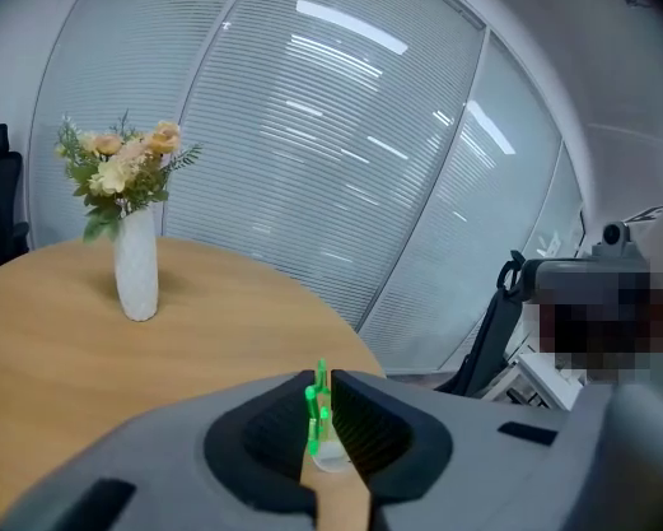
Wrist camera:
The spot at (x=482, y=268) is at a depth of 1.11 m.
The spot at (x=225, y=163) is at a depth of 0.62 m.
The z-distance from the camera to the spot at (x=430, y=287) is 1.06 m.
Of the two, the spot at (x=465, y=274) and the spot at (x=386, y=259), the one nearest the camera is the spot at (x=386, y=259).
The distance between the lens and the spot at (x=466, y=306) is 1.22 m.
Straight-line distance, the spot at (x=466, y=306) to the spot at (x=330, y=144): 1.35 m.
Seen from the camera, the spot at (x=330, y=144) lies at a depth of 0.67 m.
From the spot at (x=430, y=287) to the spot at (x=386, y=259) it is 0.38 m.
